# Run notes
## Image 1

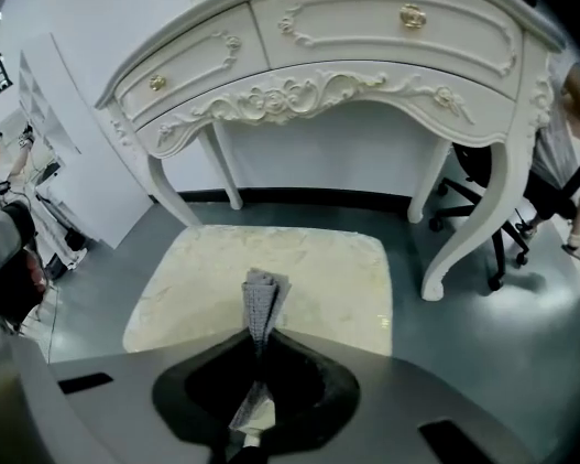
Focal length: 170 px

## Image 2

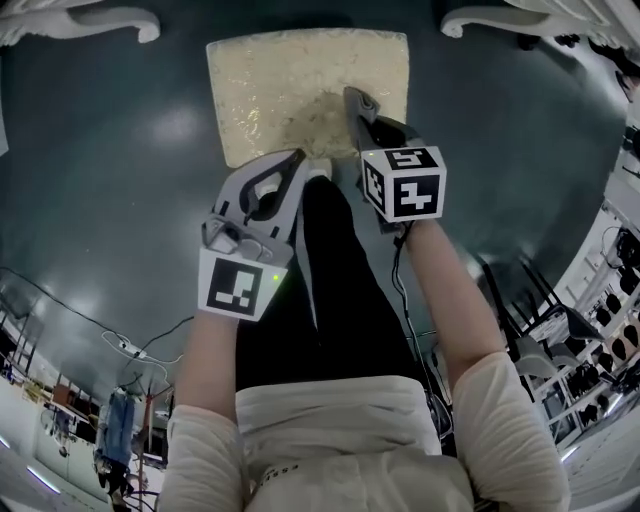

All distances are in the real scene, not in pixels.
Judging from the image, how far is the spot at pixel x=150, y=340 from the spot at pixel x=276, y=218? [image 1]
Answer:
787 millimetres
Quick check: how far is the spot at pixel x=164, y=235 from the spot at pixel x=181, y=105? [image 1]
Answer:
1006 millimetres
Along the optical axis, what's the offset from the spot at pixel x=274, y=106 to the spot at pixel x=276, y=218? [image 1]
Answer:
653 millimetres
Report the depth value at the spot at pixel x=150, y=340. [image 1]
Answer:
139 millimetres
